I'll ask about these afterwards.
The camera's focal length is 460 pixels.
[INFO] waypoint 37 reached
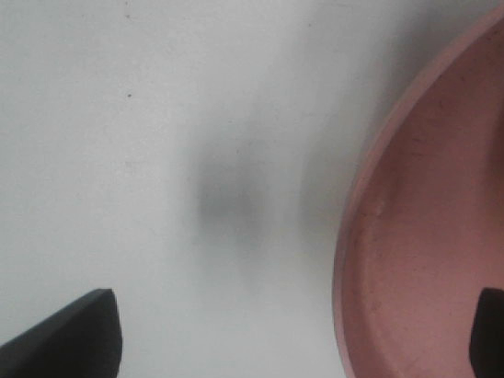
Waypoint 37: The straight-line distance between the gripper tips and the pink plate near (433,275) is 7.9 cm.
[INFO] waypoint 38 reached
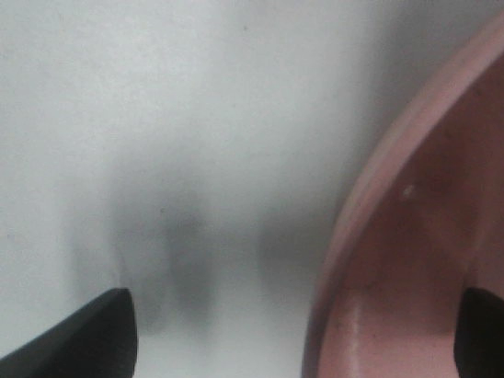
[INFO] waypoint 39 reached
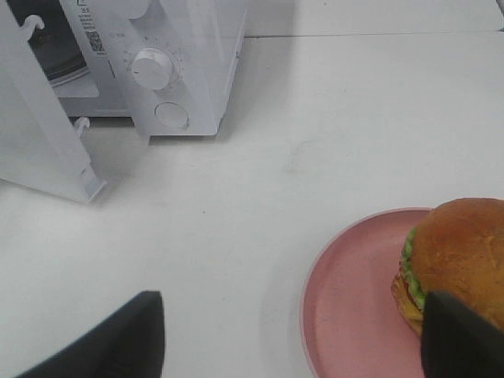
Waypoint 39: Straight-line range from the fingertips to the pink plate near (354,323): 26.8 cm.
